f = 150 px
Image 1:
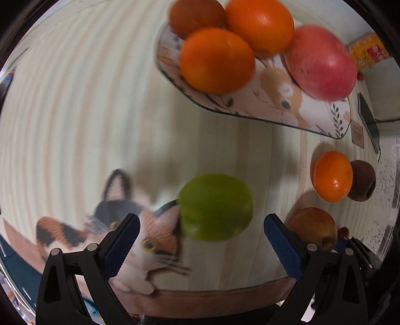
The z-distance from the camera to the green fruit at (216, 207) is 10 cm.
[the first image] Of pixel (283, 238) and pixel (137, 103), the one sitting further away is pixel (137, 103).
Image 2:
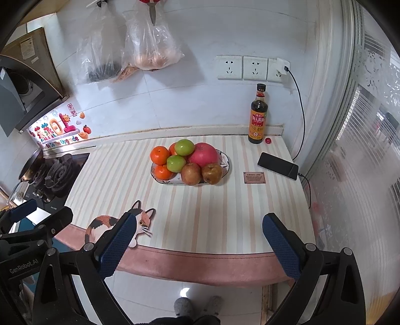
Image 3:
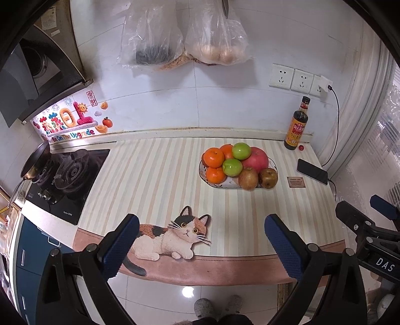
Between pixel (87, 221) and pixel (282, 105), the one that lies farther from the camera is pixel (282, 105).
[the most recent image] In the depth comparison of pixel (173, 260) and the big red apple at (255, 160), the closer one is pixel (173, 260).
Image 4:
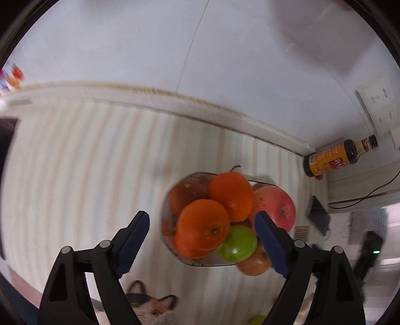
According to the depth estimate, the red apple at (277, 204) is 22 cm from the camera.
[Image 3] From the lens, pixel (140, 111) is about 58 cm away.
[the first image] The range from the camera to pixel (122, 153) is 14 cm.
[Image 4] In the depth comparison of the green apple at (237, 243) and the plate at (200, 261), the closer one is the green apple.
